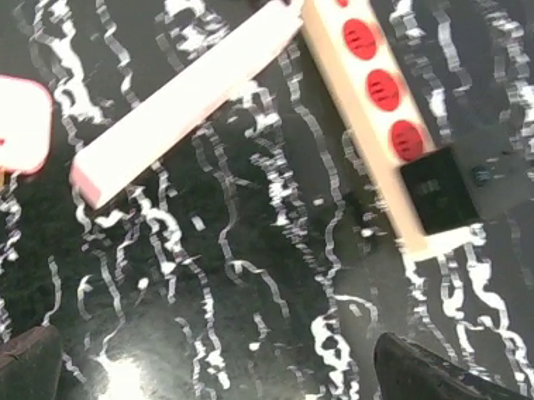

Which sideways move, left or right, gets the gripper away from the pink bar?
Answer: Right.
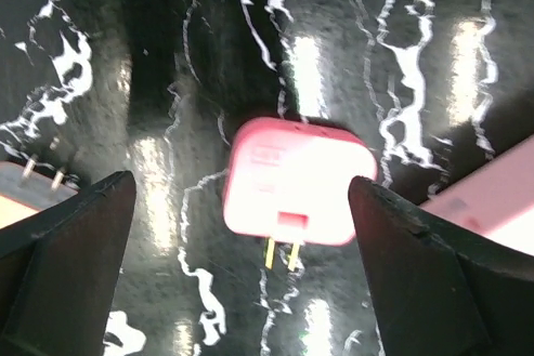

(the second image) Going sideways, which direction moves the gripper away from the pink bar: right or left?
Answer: Left.
